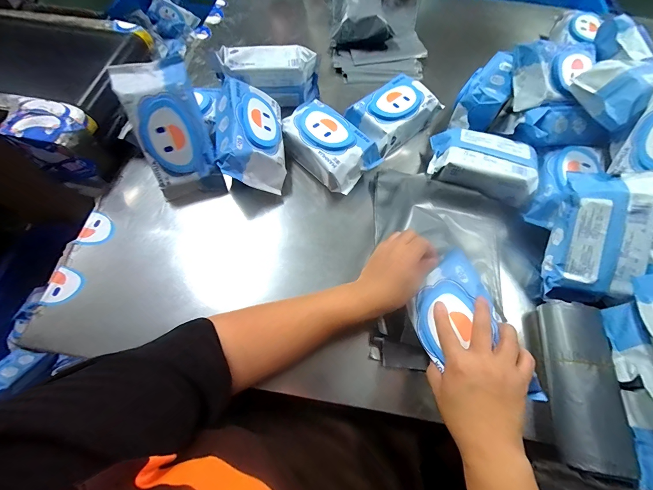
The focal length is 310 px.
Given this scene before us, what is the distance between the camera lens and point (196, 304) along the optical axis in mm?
473

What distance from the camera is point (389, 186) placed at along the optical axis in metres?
0.548

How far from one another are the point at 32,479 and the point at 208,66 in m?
0.762

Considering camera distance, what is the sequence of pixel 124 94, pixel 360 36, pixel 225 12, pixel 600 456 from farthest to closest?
pixel 225 12, pixel 360 36, pixel 124 94, pixel 600 456

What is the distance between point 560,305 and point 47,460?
1.853ft

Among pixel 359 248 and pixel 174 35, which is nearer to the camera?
pixel 359 248

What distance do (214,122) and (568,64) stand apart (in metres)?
0.627

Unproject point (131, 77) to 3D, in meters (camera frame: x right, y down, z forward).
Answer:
(-0.288, -0.248, 0.451)

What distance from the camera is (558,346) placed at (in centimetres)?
42.3

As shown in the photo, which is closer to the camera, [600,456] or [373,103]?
[600,456]

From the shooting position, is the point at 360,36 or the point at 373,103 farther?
the point at 360,36

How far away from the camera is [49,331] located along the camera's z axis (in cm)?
43.3

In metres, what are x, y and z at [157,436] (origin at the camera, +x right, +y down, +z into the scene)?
(-0.134, 0.151, 0.243)

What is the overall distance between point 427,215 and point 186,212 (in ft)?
1.382

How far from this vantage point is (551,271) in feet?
1.586

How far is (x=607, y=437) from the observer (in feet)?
1.199

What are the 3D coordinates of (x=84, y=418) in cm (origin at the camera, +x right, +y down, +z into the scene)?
(-16.2, 11.6, 20.6)

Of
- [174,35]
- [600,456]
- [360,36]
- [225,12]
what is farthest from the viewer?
[174,35]

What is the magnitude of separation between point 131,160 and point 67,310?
0.274 m

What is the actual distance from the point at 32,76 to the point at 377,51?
78.6cm

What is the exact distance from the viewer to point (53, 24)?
568mm

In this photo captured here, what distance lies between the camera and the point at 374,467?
402 mm

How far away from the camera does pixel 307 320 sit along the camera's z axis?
1.197 feet
